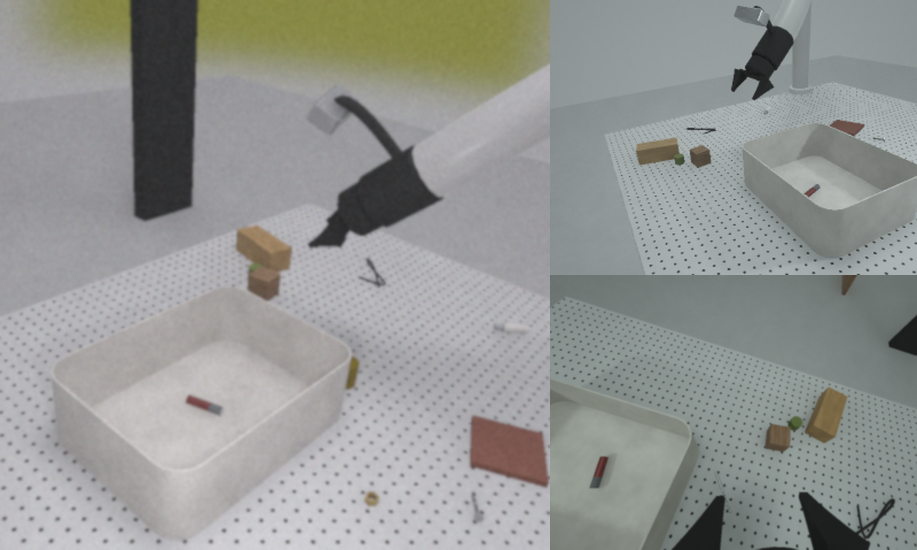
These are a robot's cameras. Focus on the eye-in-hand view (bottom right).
depth at the cap seen at [795, 423]: 12.4 inches
distance between the cap seen at [795, 423] and the block seen at [778, 438]: 2.3 inches
range to the battery seen at [599, 472]: 10.9 inches
Distance (the battery seen at [599, 472], the bin seen at [567, 460]): 2.3 inches
